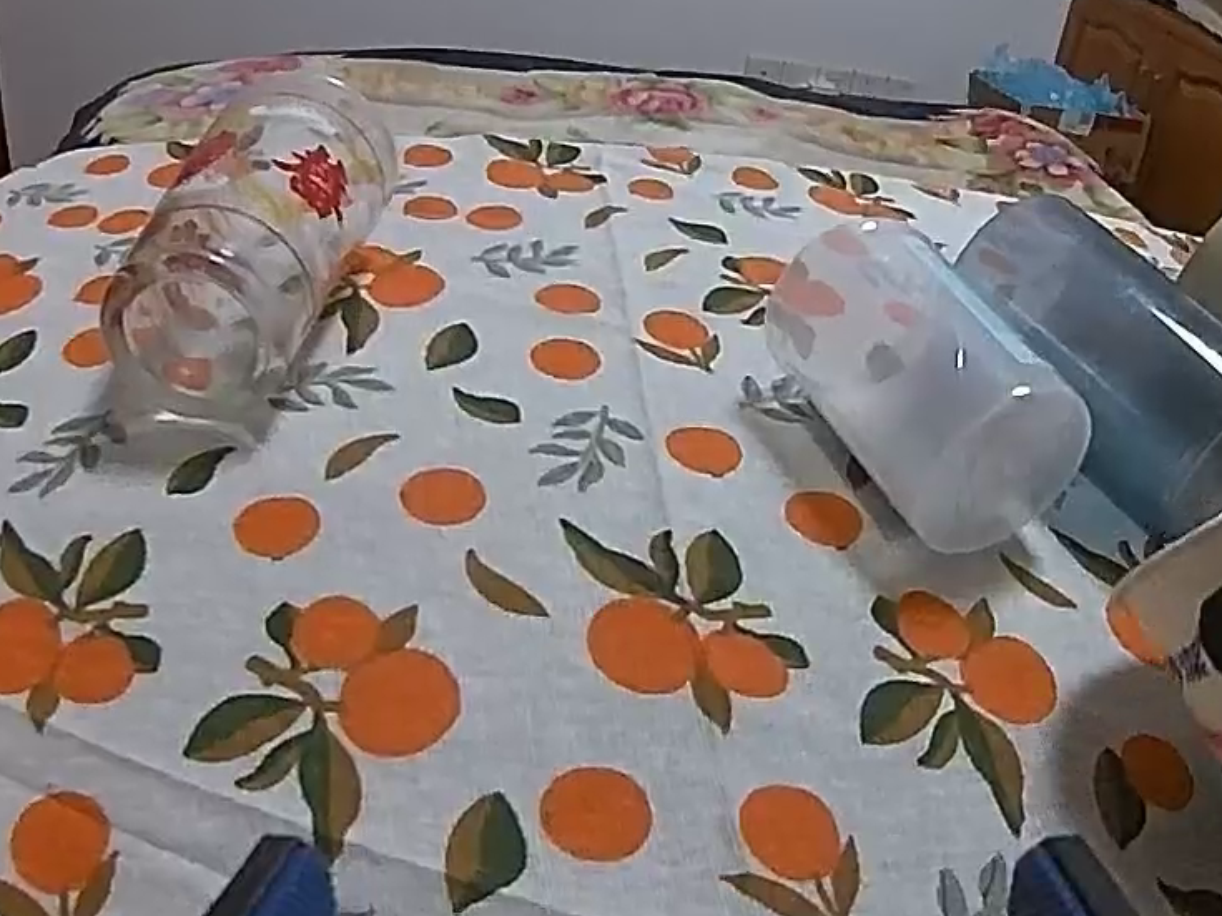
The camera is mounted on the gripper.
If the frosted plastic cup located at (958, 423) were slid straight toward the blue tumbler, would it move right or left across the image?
right
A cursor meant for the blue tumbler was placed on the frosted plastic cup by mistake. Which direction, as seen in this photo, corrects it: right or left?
right
